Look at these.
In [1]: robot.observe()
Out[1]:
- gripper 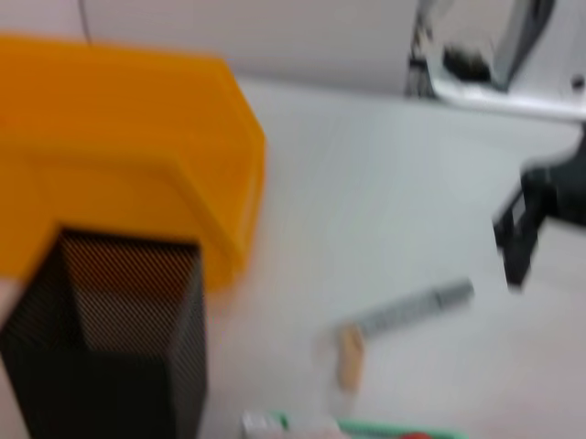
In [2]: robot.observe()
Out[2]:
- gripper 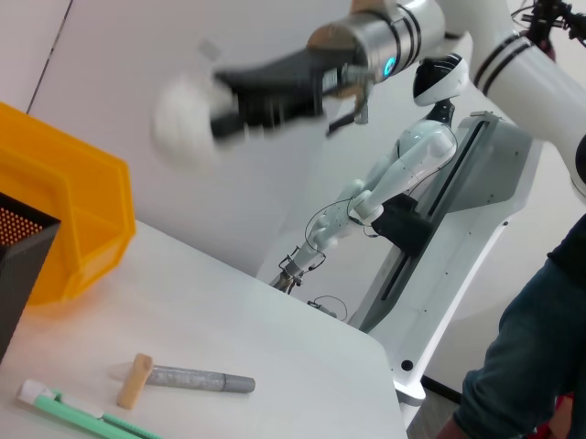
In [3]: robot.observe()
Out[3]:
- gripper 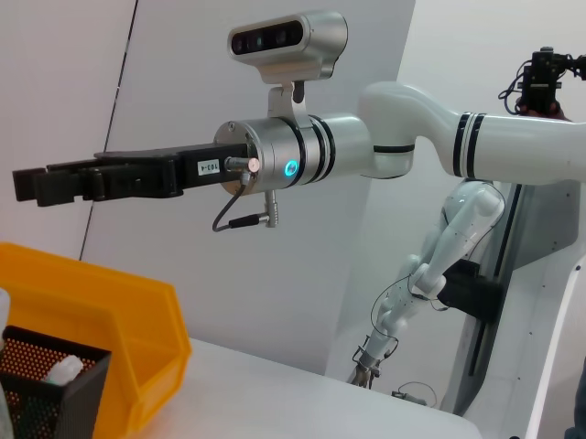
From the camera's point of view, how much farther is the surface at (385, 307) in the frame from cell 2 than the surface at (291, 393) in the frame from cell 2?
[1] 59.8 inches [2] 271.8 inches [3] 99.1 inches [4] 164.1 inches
[1]
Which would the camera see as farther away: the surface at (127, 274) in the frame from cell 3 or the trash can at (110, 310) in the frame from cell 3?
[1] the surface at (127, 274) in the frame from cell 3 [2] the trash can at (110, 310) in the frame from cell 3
[1]
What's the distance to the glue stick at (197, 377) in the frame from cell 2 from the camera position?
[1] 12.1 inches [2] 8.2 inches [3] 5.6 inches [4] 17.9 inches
[4]
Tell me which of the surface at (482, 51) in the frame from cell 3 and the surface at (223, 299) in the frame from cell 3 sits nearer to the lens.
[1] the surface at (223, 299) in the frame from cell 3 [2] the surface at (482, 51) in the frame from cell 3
[1]
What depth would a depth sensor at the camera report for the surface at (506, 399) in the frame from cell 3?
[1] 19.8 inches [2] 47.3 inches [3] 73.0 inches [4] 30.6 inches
[3]
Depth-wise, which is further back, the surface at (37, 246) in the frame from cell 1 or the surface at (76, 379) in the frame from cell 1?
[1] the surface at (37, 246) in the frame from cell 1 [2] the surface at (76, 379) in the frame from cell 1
[1]
